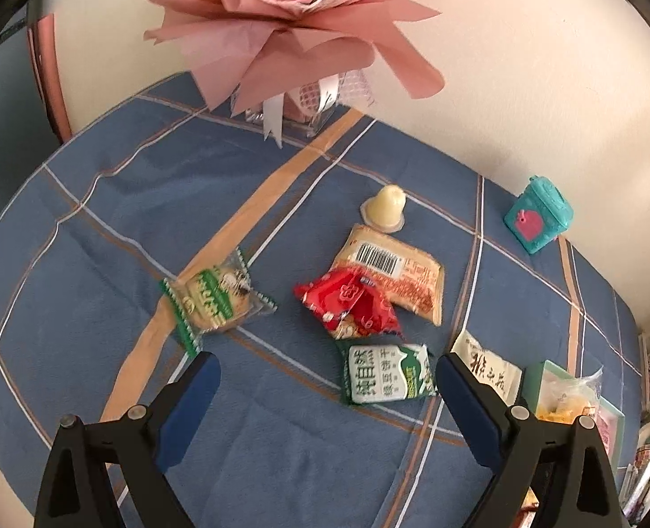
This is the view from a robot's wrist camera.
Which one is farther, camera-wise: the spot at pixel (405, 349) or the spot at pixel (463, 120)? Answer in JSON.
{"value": "spot at pixel (463, 120)"}
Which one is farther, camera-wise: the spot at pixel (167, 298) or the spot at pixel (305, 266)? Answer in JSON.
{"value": "spot at pixel (305, 266)"}
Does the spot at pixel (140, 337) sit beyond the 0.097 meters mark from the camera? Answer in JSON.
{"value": true}
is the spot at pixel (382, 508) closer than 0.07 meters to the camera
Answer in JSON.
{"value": false}
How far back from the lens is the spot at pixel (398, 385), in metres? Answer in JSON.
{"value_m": 0.173}
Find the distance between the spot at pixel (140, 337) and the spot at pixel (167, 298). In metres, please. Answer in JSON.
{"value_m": 0.039}
